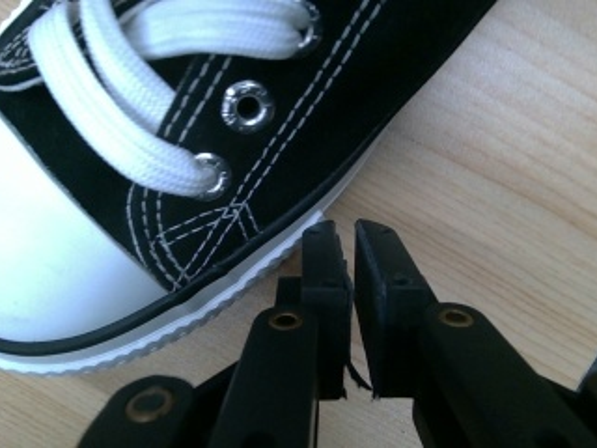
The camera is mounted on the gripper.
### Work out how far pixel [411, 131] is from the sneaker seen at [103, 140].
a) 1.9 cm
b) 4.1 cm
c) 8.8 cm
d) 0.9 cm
c

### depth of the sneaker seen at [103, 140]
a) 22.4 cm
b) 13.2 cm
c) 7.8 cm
c

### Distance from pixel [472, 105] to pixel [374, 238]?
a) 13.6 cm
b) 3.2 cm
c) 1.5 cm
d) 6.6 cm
d

